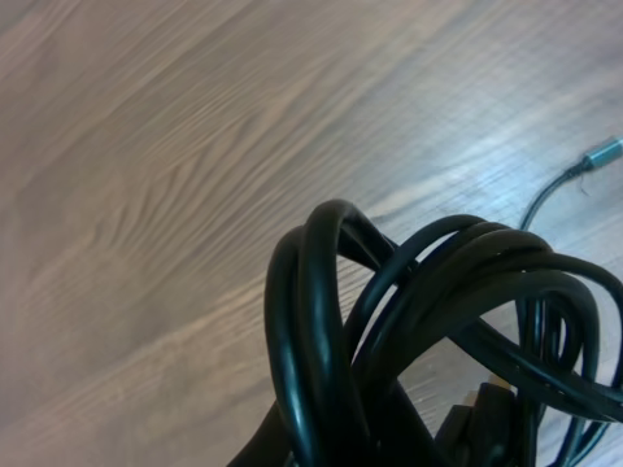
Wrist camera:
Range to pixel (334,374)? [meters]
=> 0.066 meters
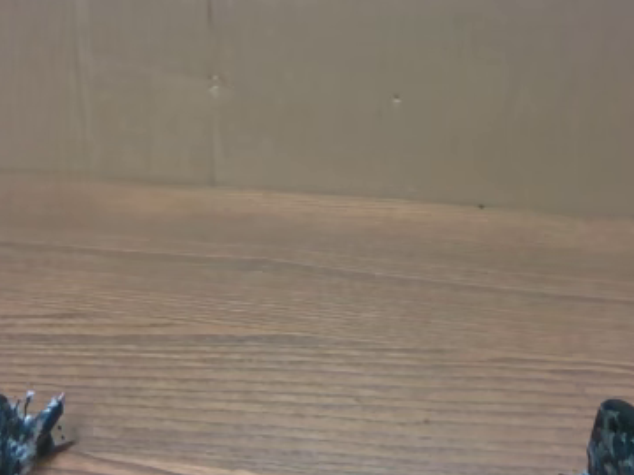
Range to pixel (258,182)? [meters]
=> 0.642 meters
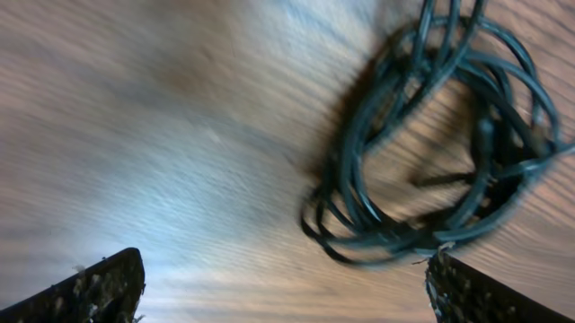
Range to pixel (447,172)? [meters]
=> 0.185 meters
